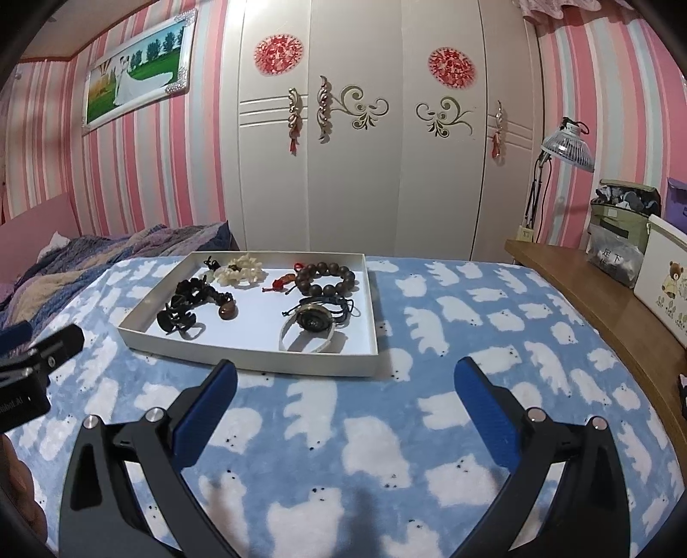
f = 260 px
the shallow white tray at (241, 358) vs the brown pendant at (227, 309) farther: the brown pendant
d_depth(the point at (200, 208), the point at (193, 430)): 163.3 centimetres
the point at (215, 456) camera range: 17.0 centimetres
the point at (362, 200) range from camera: 113.3 centimetres
camera-to-point at (315, 464) distance: 17.7 centimetres
